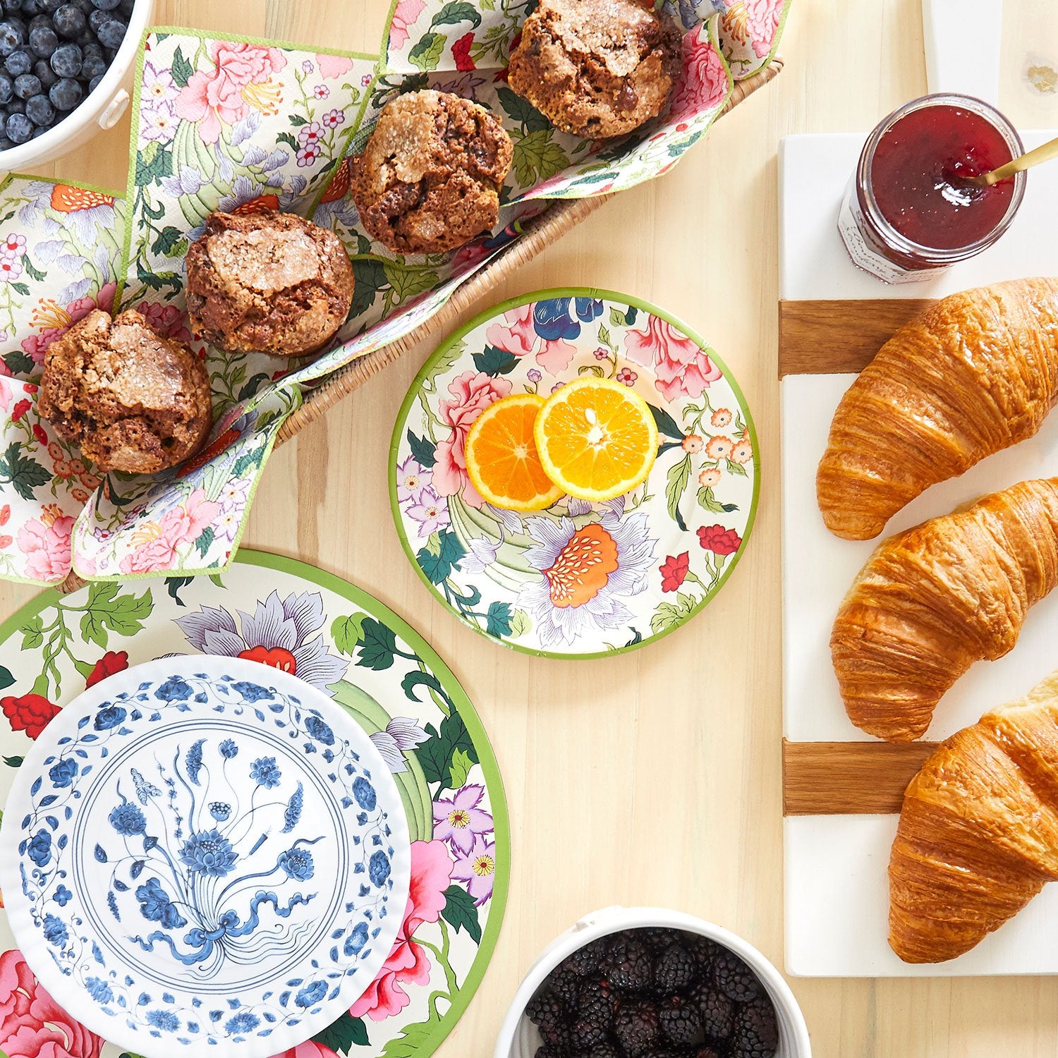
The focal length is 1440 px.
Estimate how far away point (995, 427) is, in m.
0.741
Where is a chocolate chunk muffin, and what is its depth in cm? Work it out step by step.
Location: (126, 393)
Edges: (48, 347), (202, 440)
Apparent span = √((202 - 48)² + (440 - 347)²) = 180 px
Physical span ≈ 8.9 cm
Distance = focal length × physical span / apparent span = 1440 × 8.9 / 180 = 71.2 cm
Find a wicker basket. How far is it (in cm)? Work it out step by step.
Location: (461, 298)
Edges: (59, 590), (779, 61)
Apparent span = √((779 - 59)² + (590 - 61)²) = 893 px
Physical span ≈ 44.5 cm
Distance = focal length × physical span / apparent span = 1440 × 44.5 / 893 = 71.8 cm
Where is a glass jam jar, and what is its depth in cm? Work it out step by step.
Location: (929, 188)
Edges: (863, 269), (994, 110)
Apparent span = √((994 - 863)² + (269 - 110)²) = 206 px
Physical span ≈ 10.3 cm
Distance = focal length × physical span / apparent span = 1440 × 10.3 / 206 = 72.0 cm
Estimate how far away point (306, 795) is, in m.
0.775
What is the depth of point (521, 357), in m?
0.773
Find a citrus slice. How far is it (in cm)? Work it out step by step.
Location: (596, 438)
Edges: (556, 391), (635, 486)
Apparent span = √((635 - 556)² + (486 - 391)²) = 124 px
Physical span ≈ 6.5 cm
Distance = focal length × physical span / apparent span = 1440 × 6.5 / 124 = 75.5 cm
